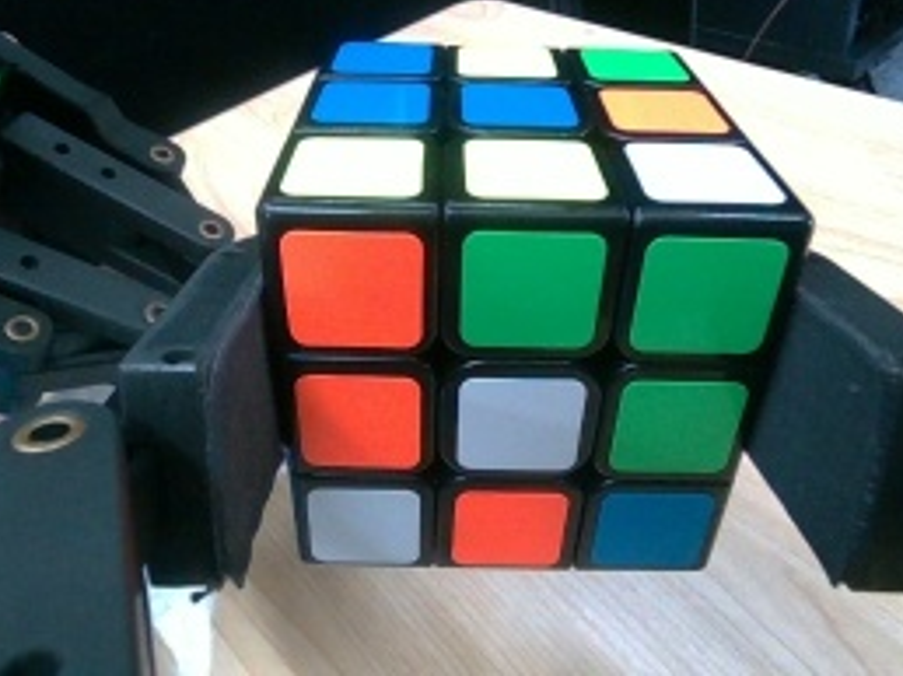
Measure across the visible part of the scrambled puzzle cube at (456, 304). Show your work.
True span ≈ 5.6 cm
Endpoints: (266, 302), (784, 309)
Span in pixels = √((784 − 266)² + (309 − 302)²) = 518 px
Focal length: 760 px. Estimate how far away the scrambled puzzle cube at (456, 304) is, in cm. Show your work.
Depth = focal length × true span / span in pixels = 760 × 5.6 / 518 = 8.2 cm
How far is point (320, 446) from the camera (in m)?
0.09
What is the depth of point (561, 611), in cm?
19.7
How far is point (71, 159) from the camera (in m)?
0.15
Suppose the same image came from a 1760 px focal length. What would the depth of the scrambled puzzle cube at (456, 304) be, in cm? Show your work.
Depth = focal length × true span / span in pixels = 1760 × 5.6 / 518 = 19.0 cm
